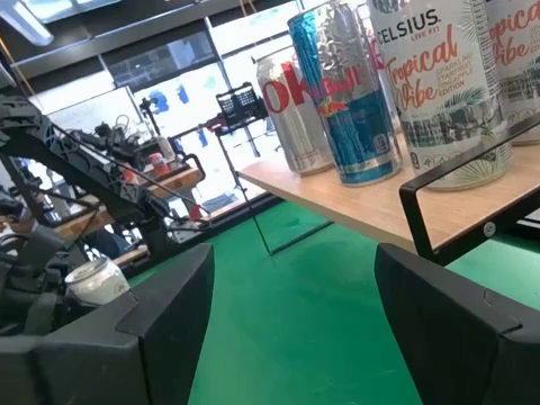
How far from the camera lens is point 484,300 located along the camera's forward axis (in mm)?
70

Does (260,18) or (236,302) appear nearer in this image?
(236,302)

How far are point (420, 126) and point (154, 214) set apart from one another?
61.0cm

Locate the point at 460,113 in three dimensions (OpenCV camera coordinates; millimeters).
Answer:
(107, -50, 204)

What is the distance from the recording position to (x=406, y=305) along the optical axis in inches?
3.46

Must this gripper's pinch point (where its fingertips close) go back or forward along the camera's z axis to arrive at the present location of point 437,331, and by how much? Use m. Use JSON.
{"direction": "back", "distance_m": 0.033}

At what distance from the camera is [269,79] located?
357 mm

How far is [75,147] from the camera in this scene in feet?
1.963

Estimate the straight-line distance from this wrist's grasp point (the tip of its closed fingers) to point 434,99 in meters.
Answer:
0.149

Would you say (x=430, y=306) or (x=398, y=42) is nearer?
(x=430, y=306)

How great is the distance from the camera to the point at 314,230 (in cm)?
63.0

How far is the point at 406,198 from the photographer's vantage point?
0.542 ft

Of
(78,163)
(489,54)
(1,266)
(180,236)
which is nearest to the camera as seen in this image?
(489,54)

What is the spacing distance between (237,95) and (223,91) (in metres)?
0.339

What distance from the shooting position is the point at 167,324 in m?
0.068

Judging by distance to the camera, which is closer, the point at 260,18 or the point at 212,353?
the point at 212,353

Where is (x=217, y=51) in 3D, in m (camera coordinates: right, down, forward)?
(-0.448, -1.292, 3.121)

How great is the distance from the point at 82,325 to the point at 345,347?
0.328 meters

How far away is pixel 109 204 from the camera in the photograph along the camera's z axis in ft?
2.200

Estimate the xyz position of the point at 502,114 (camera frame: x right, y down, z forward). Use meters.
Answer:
(0.135, -0.051, 0.212)

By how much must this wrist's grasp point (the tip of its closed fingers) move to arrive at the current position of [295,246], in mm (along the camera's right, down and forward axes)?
(31, 54, 491)

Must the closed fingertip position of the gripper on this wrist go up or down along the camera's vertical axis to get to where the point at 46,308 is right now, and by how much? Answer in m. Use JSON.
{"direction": "down", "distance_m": 0.086}

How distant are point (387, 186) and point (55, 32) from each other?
334.6 centimetres

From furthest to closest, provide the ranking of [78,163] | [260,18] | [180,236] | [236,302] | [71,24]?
[260,18] → [71,24] → [180,236] → [78,163] → [236,302]

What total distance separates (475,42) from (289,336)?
318mm

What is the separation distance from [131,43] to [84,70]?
427 millimetres

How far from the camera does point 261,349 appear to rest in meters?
0.392
